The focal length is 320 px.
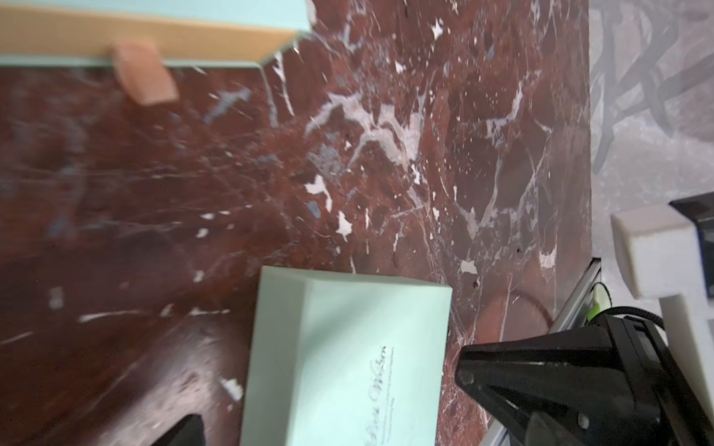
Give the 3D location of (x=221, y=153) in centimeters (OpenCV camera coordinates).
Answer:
(-5.0, -2.4, 12.4)

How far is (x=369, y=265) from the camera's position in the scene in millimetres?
177

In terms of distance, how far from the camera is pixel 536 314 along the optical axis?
0.36 meters

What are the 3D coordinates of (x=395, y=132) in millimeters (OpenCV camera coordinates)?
(23, -48, 191)

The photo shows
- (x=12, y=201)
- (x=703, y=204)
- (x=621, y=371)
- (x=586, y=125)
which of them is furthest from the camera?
(x=586, y=125)

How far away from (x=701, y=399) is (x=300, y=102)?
0.677 feet

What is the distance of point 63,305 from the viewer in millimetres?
93

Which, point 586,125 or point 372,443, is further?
point 586,125

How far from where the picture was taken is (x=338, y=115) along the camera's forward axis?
0.16m

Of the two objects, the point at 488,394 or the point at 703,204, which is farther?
the point at 488,394

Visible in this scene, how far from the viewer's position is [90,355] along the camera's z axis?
0.318 feet

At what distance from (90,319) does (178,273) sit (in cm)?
2.6

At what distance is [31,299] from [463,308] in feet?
0.78

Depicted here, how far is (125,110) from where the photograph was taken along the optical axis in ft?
0.34

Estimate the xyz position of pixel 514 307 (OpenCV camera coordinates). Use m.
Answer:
(0.159, 0.081, 0.317)

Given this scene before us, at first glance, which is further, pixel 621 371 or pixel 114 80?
pixel 621 371

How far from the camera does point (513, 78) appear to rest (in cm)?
30.2

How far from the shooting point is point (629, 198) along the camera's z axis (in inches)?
20.94

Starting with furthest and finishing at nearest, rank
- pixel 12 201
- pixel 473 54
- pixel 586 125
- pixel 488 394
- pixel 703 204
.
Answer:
pixel 586 125 > pixel 473 54 > pixel 488 394 > pixel 703 204 > pixel 12 201

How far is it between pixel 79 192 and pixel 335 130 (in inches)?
3.99

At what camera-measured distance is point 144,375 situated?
106mm
